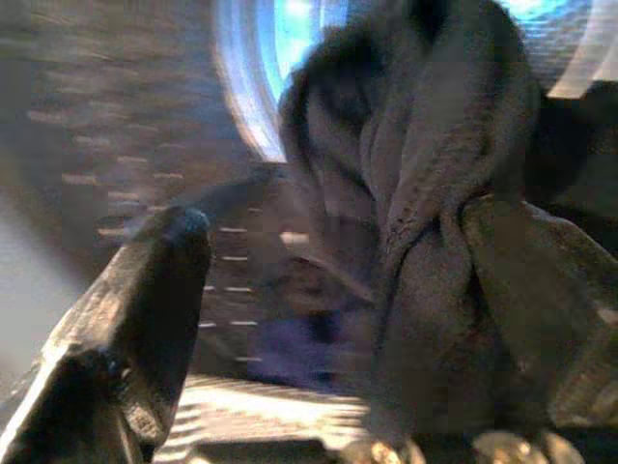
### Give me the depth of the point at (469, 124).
Around 3.3 in.

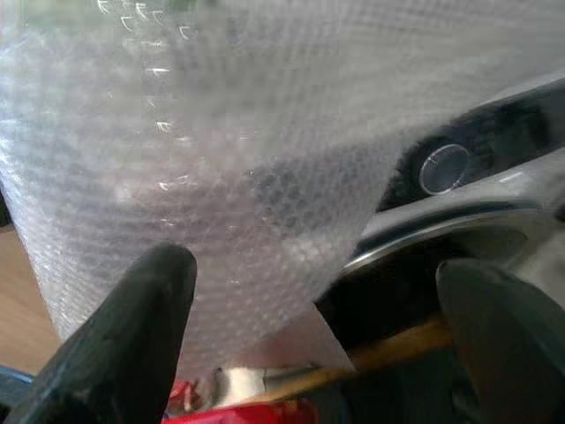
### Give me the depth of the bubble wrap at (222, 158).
Around 5.3 in.

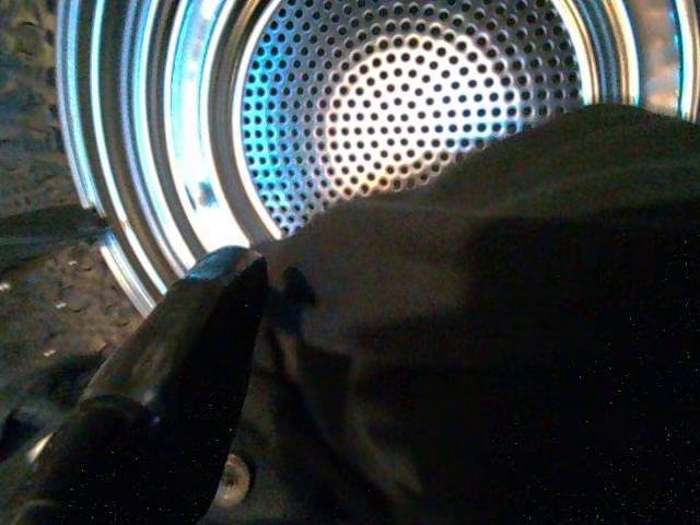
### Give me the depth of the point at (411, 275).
Around 3.5 in.

